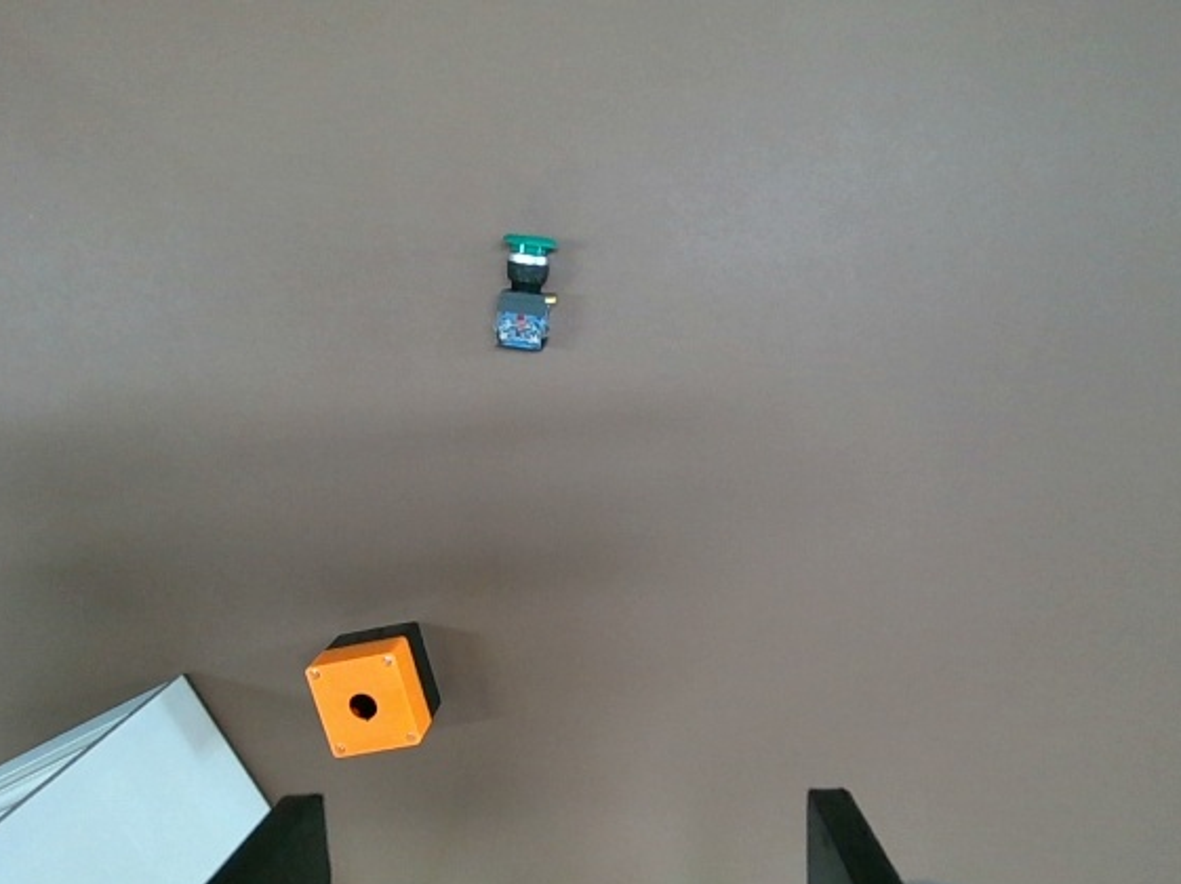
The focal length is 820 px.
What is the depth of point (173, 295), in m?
0.609
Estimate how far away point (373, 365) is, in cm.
61.5
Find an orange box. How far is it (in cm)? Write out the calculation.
Location: (375, 693)
Edges: (318, 708), (433, 674)
Size in pixels = √((433 - 318)² + (708 - 674)²) = 120 px
True size ≈ 9.0 cm
Distance from the camera = focal length × true size / size in pixels = 820 × 9.0 / 120 = 61.5 cm
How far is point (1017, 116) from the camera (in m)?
0.549
